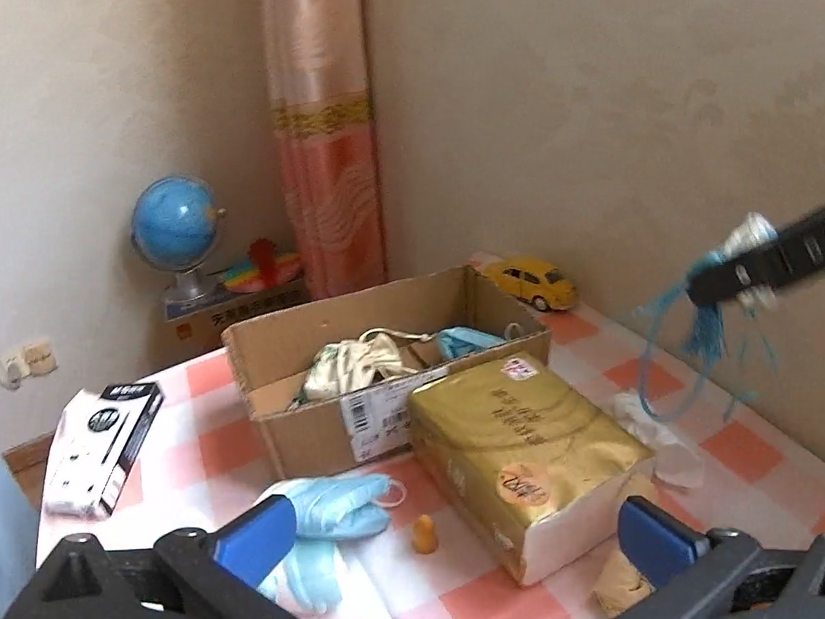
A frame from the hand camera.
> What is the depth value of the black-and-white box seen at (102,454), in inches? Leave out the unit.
13.4
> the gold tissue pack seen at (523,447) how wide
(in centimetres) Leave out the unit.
14.0
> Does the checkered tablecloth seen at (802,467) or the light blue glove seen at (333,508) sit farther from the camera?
checkered tablecloth
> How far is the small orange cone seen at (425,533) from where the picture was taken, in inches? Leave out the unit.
11.3
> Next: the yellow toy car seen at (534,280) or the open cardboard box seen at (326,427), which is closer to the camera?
open cardboard box
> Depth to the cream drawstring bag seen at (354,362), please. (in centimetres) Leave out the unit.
39.9
